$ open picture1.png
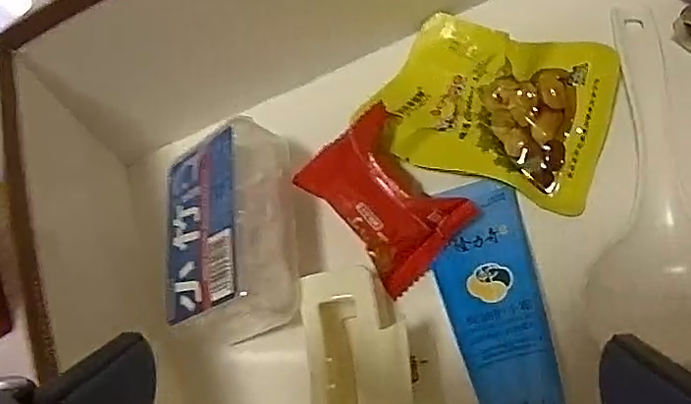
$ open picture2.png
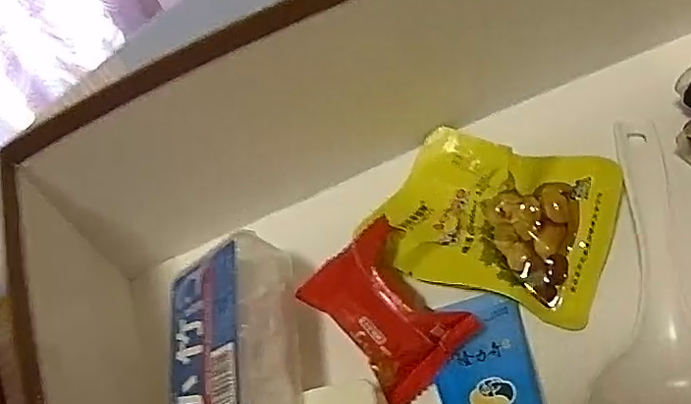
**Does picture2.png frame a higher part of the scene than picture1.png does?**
yes

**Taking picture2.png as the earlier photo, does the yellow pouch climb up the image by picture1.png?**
yes

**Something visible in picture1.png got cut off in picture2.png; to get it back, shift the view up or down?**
down

